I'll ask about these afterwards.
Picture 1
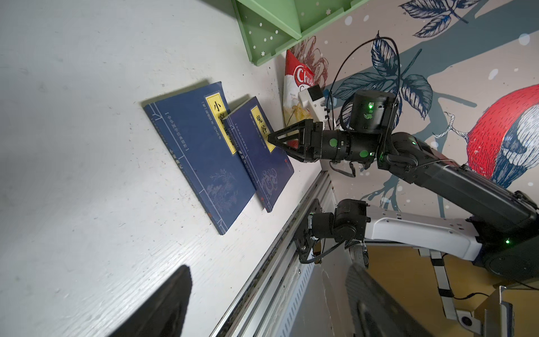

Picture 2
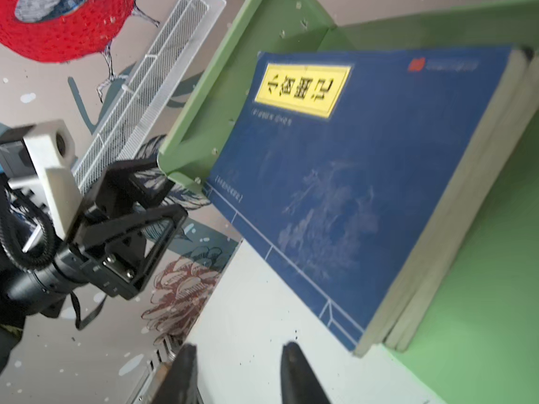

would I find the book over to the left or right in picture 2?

right

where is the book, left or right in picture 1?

left

